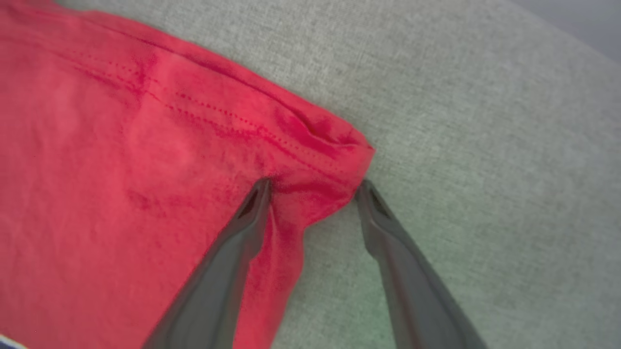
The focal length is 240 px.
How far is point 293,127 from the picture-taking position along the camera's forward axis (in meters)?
0.09

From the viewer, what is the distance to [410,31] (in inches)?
3.52

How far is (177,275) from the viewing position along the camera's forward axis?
0.10 meters

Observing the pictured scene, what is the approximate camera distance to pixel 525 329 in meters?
0.10

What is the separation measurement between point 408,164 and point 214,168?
7.8 centimetres

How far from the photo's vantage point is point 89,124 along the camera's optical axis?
0.10m

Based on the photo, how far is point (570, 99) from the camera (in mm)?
90

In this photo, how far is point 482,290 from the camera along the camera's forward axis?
97mm

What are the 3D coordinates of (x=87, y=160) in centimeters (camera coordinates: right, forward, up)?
(-9.6, 9.9, 0.5)

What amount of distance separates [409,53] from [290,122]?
0.174 ft

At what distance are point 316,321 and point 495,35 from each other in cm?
13.6

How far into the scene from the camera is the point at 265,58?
0.09 m

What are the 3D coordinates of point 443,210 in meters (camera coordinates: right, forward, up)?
(0.055, 0.095, -0.015)

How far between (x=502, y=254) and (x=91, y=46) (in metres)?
0.19

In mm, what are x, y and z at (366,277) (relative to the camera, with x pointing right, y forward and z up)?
(23, 96, -44)

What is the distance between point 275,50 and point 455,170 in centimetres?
8.5

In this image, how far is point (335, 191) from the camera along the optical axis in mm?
94
